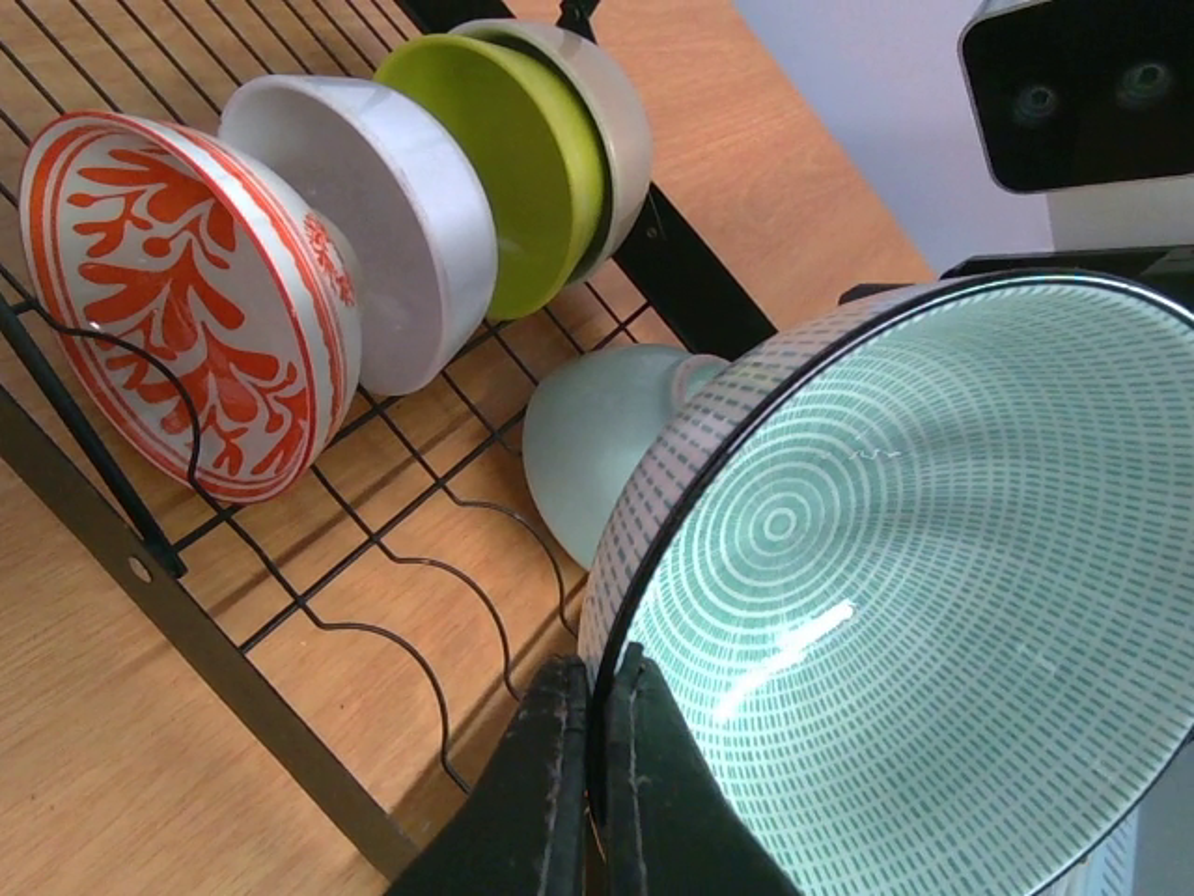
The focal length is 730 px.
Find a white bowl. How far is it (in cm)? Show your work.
Pixel: (402, 226)
Edges: (303, 77), (458, 347)
Span in the image = sqrt((458 - 303)^2 + (347 - 77)^2) = 311 px
Actual span: about 9.3 cm
Distance from the camera = focal length * actual span / span in the image = 730 * 9.3 / 311 = 21.8 cm
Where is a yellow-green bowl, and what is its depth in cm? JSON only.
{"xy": [502, 167], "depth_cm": 28.1}
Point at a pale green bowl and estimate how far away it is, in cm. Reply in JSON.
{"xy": [896, 616], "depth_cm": 15.0}
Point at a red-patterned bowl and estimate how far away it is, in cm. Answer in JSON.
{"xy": [178, 308], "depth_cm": 25.2}
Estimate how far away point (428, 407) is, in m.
0.32
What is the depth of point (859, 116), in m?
0.70
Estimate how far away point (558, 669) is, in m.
0.09
